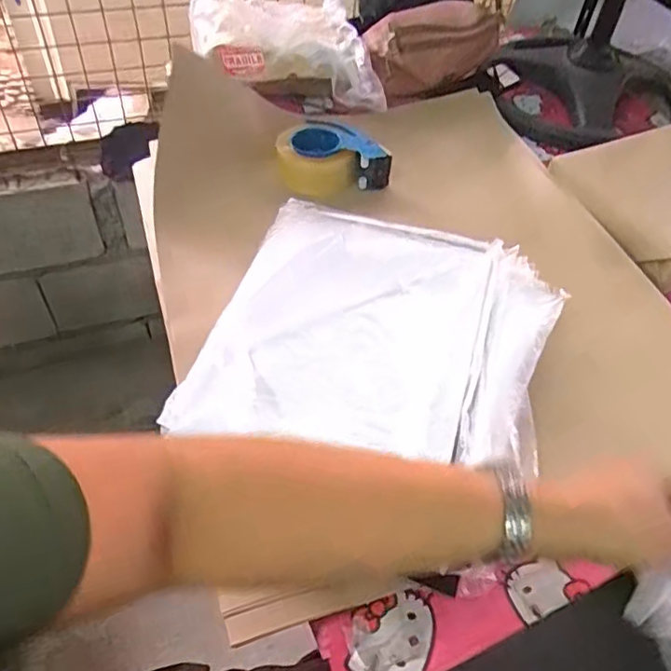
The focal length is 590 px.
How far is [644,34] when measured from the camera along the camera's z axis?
4.611 feet

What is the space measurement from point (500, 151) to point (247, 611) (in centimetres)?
77.6

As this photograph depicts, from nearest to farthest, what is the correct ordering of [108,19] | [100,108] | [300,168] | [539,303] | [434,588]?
[434,588]
[539,303]
[300,168]
[108,19]
[100,108]

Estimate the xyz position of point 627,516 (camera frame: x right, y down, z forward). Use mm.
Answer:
(168, 104, 340)

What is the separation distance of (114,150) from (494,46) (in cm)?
76.0

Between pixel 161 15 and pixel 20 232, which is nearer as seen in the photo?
pixel 161 15

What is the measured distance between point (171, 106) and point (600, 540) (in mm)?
838

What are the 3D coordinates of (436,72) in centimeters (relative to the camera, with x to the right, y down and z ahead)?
(17.8, -46.4, 104.5)

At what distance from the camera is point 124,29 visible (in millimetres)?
1072

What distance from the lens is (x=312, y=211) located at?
765mm

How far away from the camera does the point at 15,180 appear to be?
117.3 centimetres

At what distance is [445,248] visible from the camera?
2.456 feet

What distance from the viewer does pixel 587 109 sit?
1.02 m

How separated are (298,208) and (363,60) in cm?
38.1

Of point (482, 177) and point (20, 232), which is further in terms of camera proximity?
point (20, 232)

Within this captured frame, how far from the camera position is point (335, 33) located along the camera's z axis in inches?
40.86

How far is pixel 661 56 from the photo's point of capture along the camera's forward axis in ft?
4.37

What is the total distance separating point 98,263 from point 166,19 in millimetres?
556

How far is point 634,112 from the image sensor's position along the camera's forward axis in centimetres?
114.9

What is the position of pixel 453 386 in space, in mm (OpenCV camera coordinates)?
(121, 52, 609)

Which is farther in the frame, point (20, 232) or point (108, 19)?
point (20, 232)

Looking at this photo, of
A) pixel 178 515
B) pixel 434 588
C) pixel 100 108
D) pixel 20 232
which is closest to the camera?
pixel 178 515

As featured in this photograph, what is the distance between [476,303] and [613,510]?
0.38 metres
